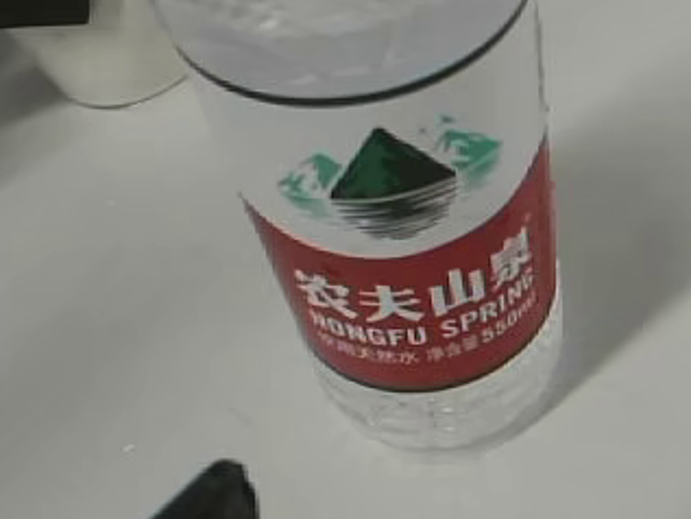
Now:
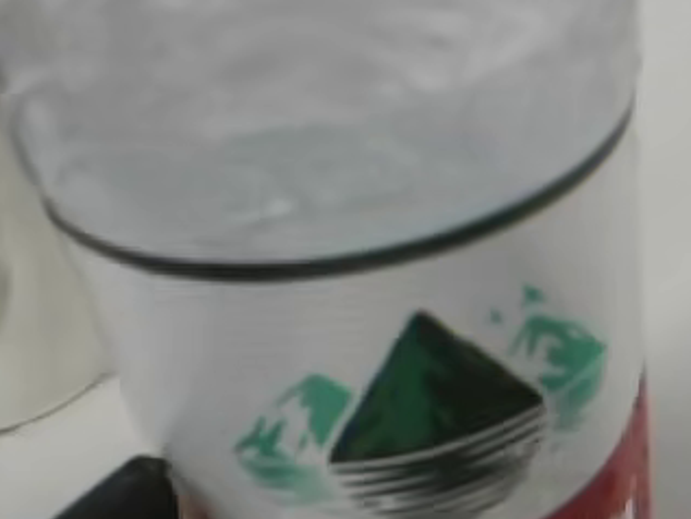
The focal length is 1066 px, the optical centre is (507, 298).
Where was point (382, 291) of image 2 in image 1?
[357, 116]
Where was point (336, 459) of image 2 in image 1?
[333, 197]
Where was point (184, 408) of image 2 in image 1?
[250, 160]
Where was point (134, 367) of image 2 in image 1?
[222, 133]
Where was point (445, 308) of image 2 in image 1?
[393, 126]
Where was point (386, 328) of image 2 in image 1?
[360, 134]
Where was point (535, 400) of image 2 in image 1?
[451, 174]
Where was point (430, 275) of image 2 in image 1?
[385, 109]
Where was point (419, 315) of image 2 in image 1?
[378, 129]
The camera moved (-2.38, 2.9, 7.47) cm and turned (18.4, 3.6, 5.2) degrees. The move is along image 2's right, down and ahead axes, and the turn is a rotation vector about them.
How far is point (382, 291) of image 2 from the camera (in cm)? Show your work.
Match in image 1: (357, 116)
Lens distortion: small
Corrected for the turn = (357, 116) rotated by (-18.4, -3.6, -5.2) degrees = (287, 479)
Disparity in y = 479 - 291 = 188 px
Pixels from centre = 479 - 298 = 181 px
Depth = (focal length * move down - pixels from centre * move ahead) / disparity = (1066 * 2.9 - 181 * 7.47) / 188 = (3091.4 - 1352.07) / 188 = 1739.33 / 188 = 9.3 cm
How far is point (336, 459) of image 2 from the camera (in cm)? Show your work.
Match in image 1: (333, 197)
Lens distortion: small
Corrected for the turn = (333, 197) rotated by (-18.4, -3.6, -5.2) degrees = (265, 565)
Disparity in y = 565 - 459 = 106 px
Pixels from centre = 565 - 298 = 267 px
Depth = (focal length * move down - pixels from centre * move ahead) / disparity = (1066 * 2.9 - 267 * 7.47) / 106 = (3091.4 - 1994.49) / 106 = 1096.91 / 106 = 10.3 cm
